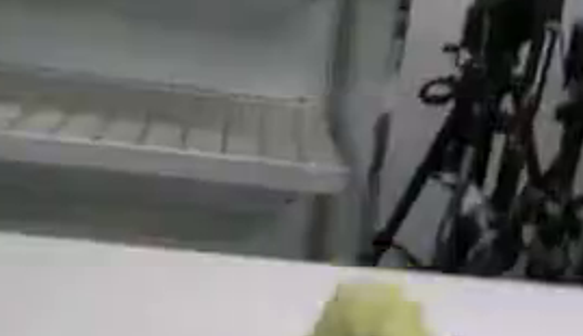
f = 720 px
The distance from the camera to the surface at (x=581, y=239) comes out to 1189mm.
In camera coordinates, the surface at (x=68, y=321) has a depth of 459mm.
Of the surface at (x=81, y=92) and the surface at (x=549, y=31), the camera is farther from the surface at (x=81, y=92).
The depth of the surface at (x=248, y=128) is 1192mm.
